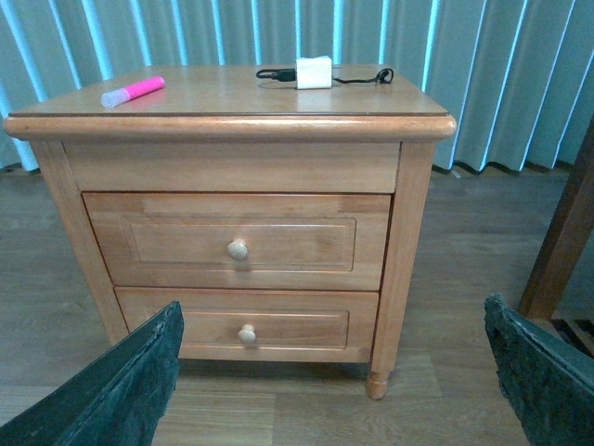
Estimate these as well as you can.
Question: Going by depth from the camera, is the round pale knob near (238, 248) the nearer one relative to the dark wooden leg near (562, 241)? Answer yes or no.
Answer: Yes

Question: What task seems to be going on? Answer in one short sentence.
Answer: The gripper is open and facing a cabinet with a few items on top, but it isn't clear what it will do next.

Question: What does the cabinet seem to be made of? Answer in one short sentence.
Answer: It seems to be made of wood.

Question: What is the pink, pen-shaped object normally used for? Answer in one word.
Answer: Marking

